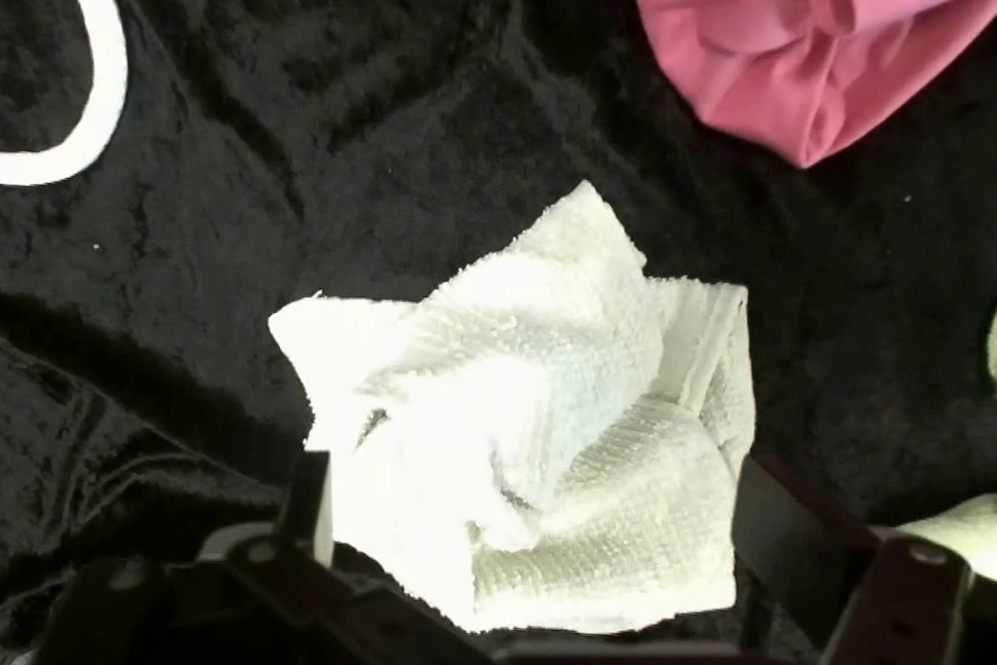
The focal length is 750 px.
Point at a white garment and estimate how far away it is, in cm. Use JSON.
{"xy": [530, 399], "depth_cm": 25.8}
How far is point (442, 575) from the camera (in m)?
0.297
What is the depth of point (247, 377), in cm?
34.9
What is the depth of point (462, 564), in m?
0.290
